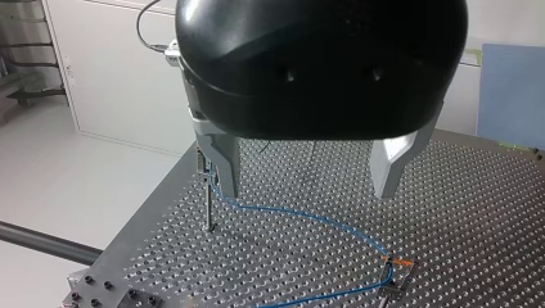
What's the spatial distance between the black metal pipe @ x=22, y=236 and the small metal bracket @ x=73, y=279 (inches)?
about 6 inches
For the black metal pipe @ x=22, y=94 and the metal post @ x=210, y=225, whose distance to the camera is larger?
the black metal pipe
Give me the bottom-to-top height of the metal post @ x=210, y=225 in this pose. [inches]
about 3 inches
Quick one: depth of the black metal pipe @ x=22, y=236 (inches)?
about 26 inches
